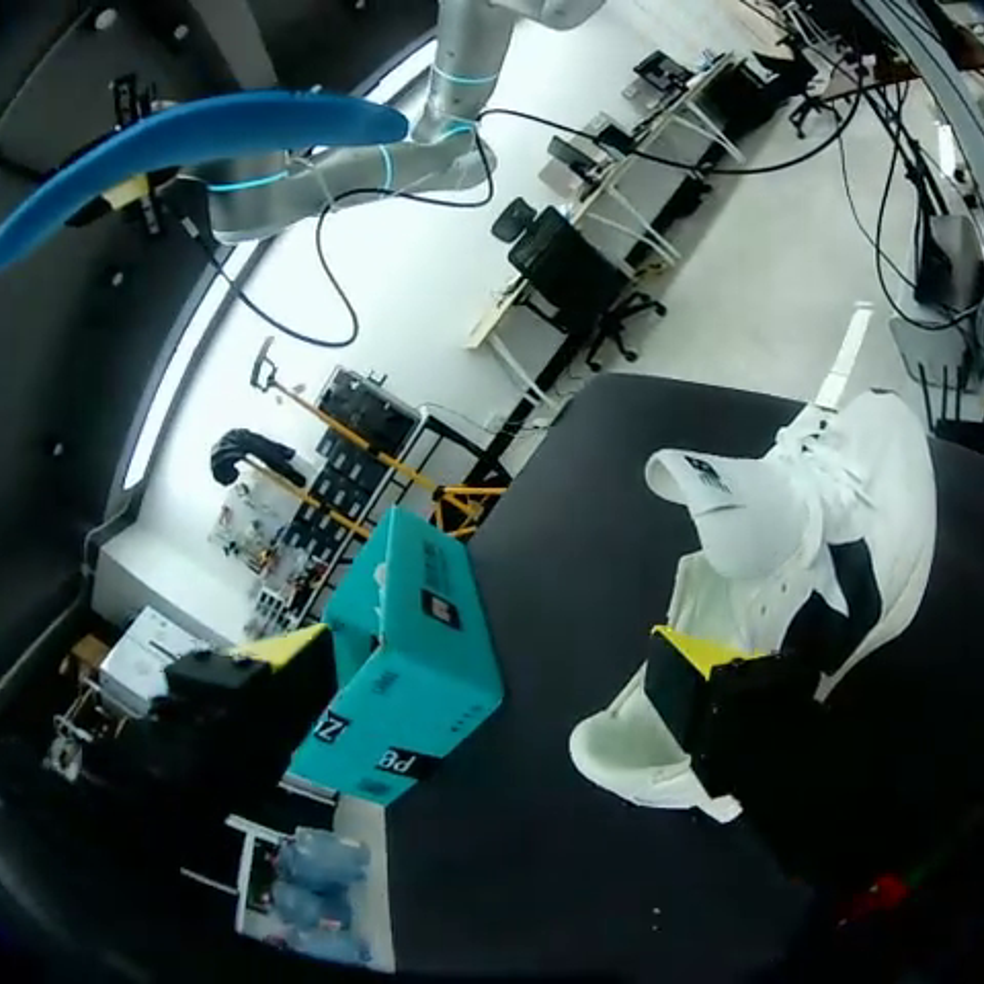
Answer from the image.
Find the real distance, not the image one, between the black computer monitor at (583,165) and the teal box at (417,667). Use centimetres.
about 336.2 cm
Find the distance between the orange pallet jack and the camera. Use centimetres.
about 279.4 cm
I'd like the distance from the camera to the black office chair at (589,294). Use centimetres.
about 234.4 cm
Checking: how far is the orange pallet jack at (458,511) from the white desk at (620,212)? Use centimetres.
about 258.3 cm
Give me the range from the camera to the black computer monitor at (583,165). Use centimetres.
about 248.6 cm
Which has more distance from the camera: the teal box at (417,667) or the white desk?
the white desk
